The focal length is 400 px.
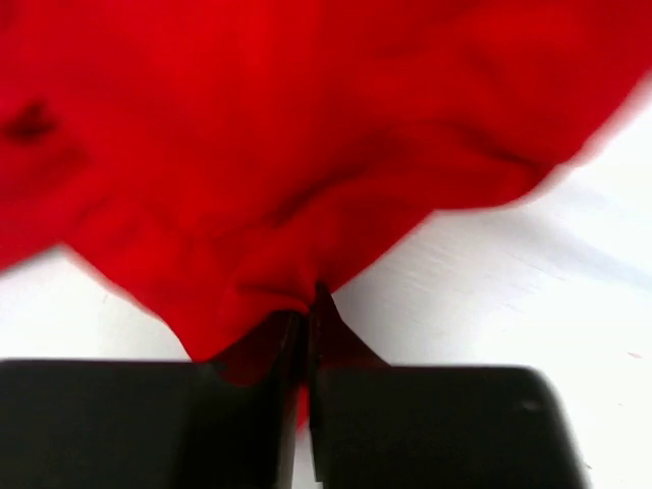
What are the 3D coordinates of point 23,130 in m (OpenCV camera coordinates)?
(-0.112, -0.045, 0.147)

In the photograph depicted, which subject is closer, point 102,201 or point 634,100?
point 634,100

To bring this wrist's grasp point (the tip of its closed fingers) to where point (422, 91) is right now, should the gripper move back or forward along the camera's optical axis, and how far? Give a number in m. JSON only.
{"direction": "back", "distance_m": 0.021}

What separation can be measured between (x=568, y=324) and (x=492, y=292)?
30 millimetres

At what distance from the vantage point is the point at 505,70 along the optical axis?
0.124m

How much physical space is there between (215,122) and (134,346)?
0.332ft

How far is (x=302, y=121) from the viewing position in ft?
0.438

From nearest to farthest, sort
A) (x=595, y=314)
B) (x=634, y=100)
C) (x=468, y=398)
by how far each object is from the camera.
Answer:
(x=468, y=398) → (x=634, y=100) → (x=595, y=314)

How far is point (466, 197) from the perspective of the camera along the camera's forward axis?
0.134 m

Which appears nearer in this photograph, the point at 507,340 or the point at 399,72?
the point at 399,72

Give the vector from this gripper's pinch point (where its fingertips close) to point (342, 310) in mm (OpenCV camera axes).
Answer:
(13, 6, 3)

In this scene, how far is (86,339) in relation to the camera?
0.172m

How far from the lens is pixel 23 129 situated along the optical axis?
14.7cm

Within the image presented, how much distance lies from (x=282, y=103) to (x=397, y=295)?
0.079 m

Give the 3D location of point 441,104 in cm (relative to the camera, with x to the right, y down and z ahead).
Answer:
(3.7, -4.7, 12.9)

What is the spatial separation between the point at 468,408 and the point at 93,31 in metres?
0.160

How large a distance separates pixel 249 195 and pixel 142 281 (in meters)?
0.055

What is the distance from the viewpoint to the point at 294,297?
126 millimetres

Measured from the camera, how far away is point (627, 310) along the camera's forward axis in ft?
0.459

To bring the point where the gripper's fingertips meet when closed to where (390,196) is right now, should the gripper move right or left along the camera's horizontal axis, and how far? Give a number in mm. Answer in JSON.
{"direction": "right", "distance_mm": 28}

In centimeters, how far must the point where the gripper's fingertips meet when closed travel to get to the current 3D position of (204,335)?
4.4

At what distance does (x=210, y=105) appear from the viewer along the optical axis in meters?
0.136

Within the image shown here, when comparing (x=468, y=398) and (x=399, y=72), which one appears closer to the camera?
(x=468, y=398)

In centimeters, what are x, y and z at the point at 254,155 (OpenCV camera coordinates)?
(-2.5, -3.3, 13.7)

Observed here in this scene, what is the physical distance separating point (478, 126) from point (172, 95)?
10.3 centimetres

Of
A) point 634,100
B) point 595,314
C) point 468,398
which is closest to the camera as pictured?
point 468,398

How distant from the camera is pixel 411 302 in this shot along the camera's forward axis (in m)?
0.149
